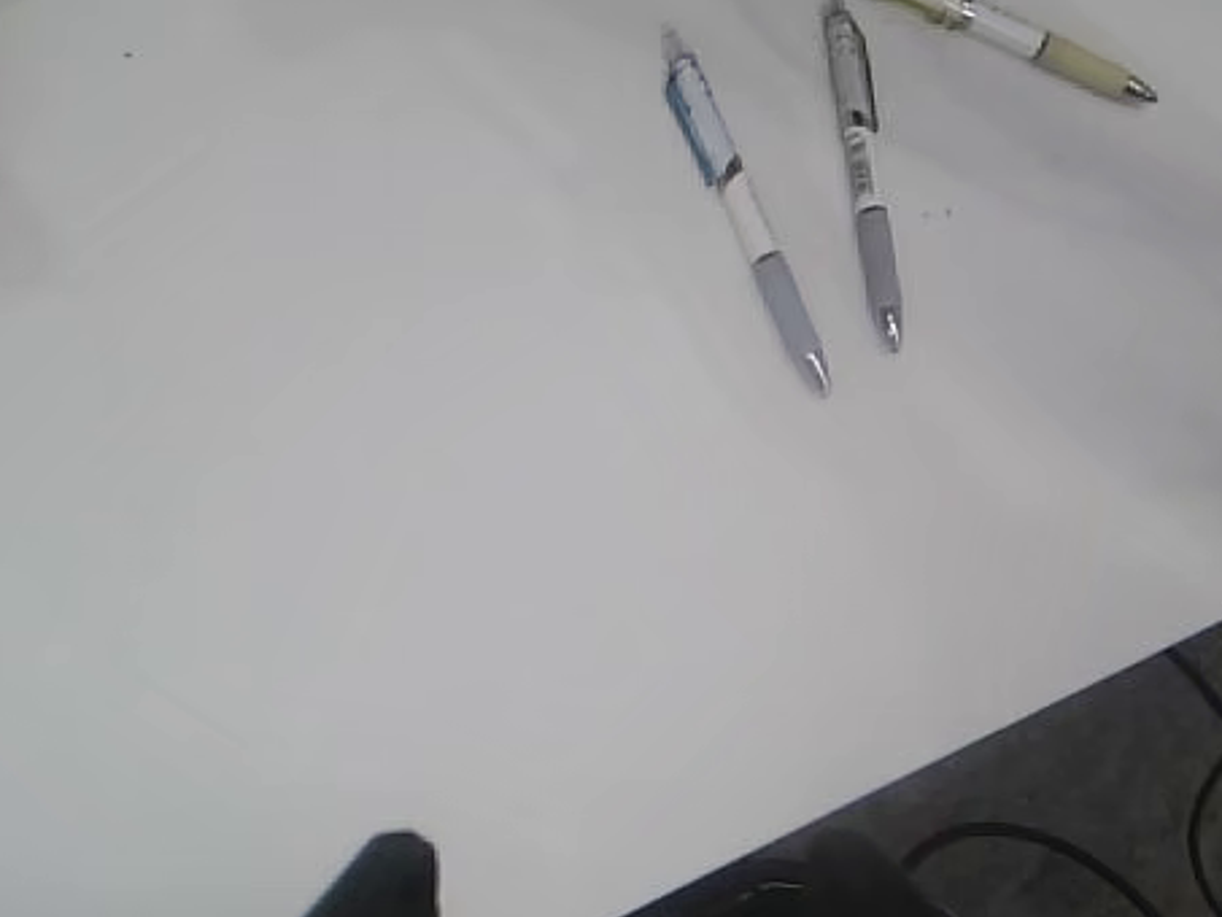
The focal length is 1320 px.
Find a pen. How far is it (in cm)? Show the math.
Position in the image: (689, 93)
Opposite edges: (664, 40), (824, 393)
Apparent size = √((824 − 664)² + (393 − 40)²) = 388 px
Physical size ≈ 14.7 cm
Distance = focal length × physical size ÷ apparent size = 1320 × 14.7 ÷ 388 = 50.0 cm
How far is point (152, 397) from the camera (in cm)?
42.2
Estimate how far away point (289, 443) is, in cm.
42.8
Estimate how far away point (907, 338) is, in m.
0.49
